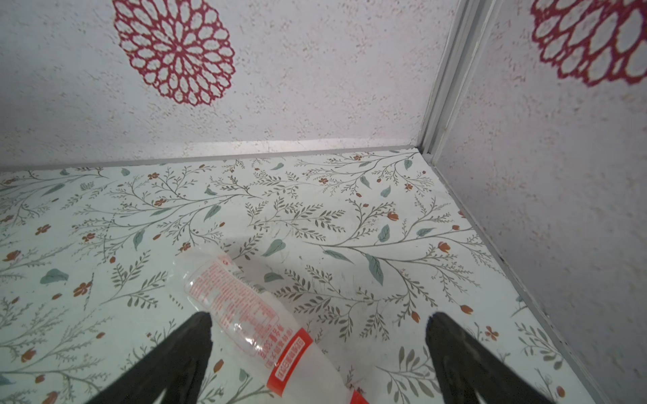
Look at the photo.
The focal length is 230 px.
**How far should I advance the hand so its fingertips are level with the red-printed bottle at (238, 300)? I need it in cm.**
7.4

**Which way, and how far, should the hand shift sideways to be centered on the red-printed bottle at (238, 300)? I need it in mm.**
left: 72

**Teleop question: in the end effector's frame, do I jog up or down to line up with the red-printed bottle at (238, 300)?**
down

